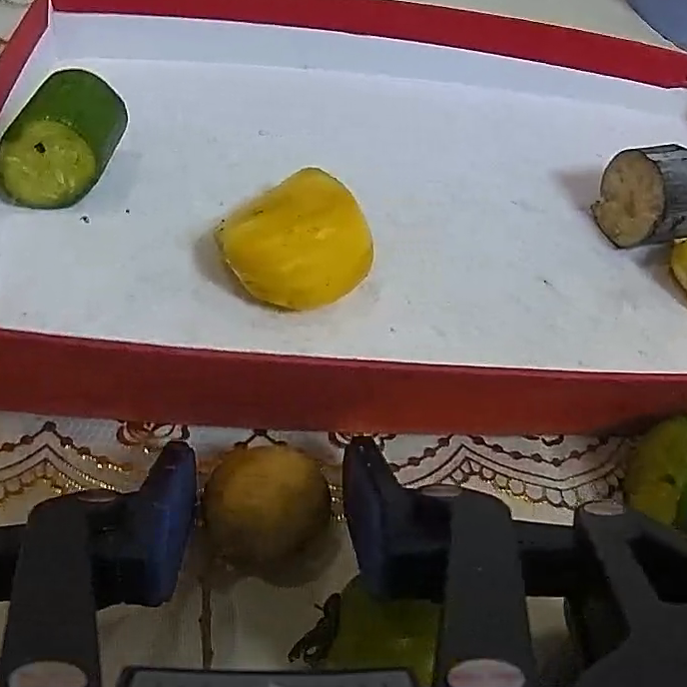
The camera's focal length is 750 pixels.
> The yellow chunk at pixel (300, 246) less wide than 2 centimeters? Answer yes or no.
no
